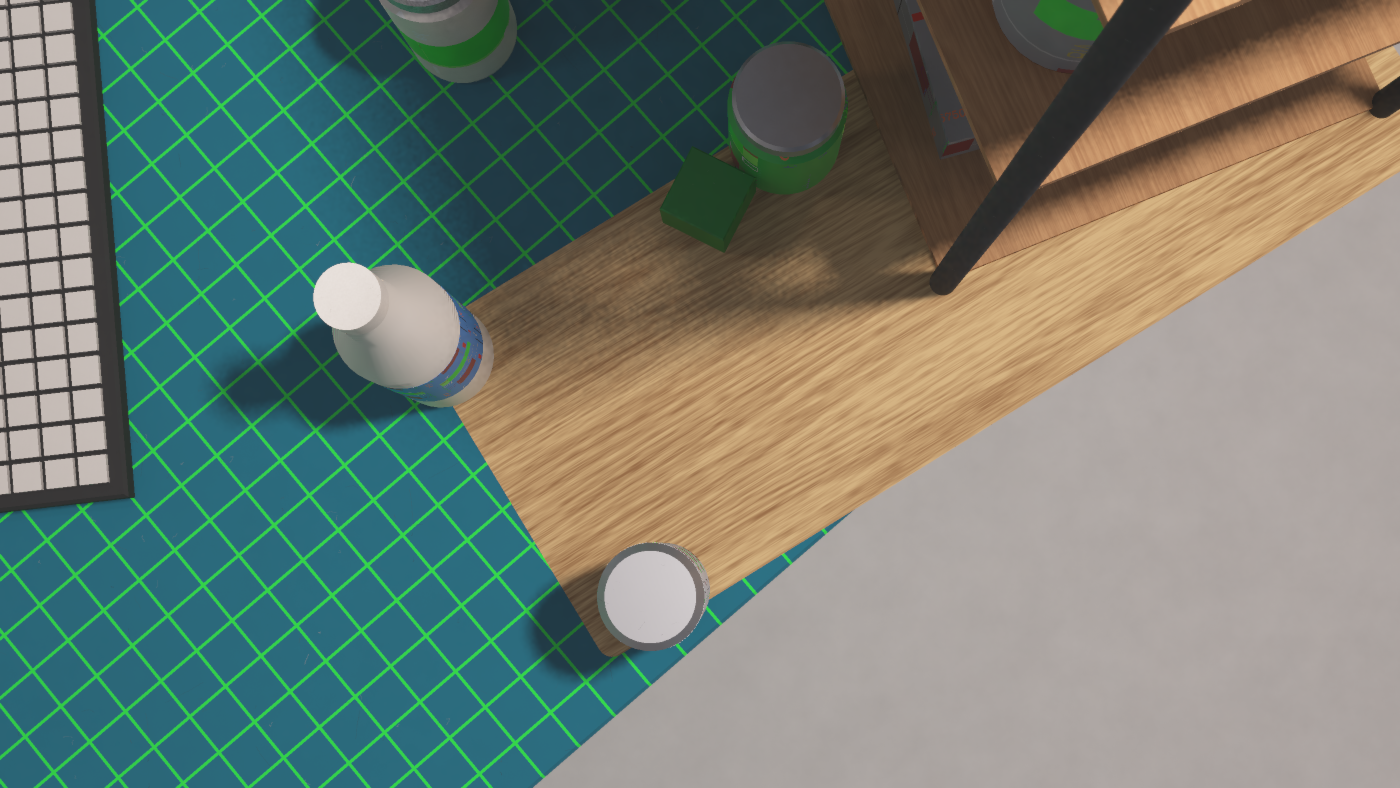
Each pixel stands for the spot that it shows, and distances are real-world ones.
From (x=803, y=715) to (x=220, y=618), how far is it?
39.93 inches

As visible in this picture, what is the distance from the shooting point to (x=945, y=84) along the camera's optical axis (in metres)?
0.920

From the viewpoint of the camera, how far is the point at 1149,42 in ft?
1.553

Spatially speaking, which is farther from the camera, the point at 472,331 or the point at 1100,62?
the point at 472,331

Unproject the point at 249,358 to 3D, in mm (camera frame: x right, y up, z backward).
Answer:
(-262, 21, -961)

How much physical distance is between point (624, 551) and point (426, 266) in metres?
0.245

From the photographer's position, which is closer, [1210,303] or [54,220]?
[54,220]

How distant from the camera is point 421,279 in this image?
32.00 inches

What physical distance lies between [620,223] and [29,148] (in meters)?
0.345

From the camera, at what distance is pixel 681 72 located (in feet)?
3.182

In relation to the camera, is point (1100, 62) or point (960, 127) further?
point (960, 127)

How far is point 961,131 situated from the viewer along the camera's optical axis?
0.917 meters

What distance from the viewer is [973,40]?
0.733m

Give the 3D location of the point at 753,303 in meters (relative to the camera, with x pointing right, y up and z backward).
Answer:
(0.031, 0.052, -0.956)

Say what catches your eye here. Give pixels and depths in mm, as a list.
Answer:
- bottle [405,332]: 783 mm
- jar [786,116]: 863 mm

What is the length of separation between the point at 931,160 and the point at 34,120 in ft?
1.707

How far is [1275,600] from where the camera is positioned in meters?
1.853

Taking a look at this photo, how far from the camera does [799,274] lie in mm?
957
